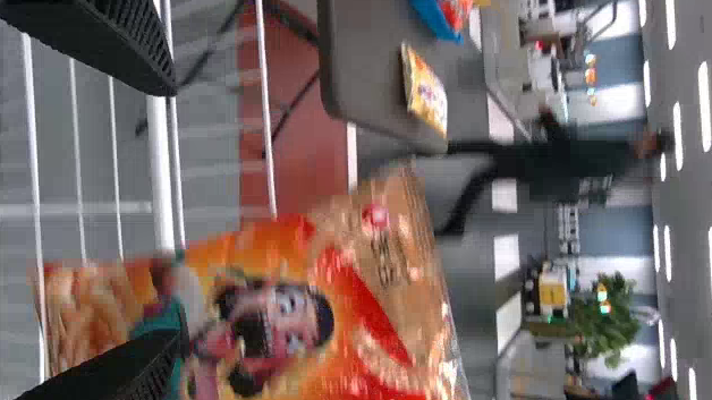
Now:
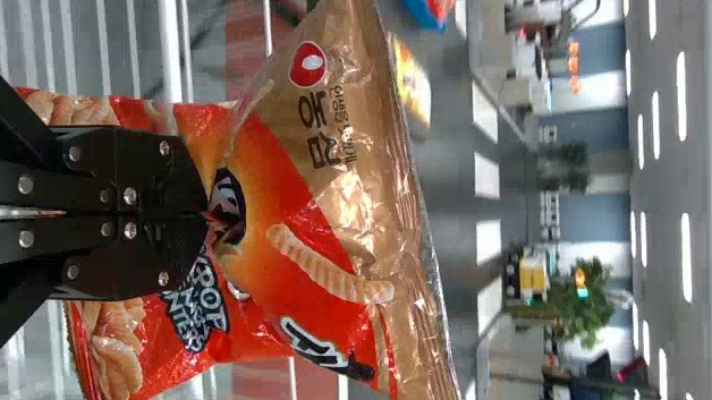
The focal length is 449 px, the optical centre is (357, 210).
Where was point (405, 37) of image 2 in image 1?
[419, 48]
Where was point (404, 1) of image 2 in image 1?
[418, 11]
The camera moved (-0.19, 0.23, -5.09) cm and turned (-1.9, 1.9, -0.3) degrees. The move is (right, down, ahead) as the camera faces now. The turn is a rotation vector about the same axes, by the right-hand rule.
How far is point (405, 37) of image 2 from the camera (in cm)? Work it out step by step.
Same point in image 1: (419, 48)
Lens distortion: small
With the camera's turn undone = (419, 48) rotated by (1.9, -1.9, 0.3) degrees = (405, 32)
Disparity in y = 32 − 37 = -5 px, too small to triangulate
Estimated depth ≈ 136.9 cm
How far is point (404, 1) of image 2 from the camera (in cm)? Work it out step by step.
Same point in image 1: (418, 11)
Lens distortion: small
With the camera's turn undone = (418, 11) rotated by (1.9, -1.9, 0.3) degrees = (405, -6)
Disparity in y = -6 − 1 = -7 px, too small to triangulate
Estimated depth ≈ 135.6 cm
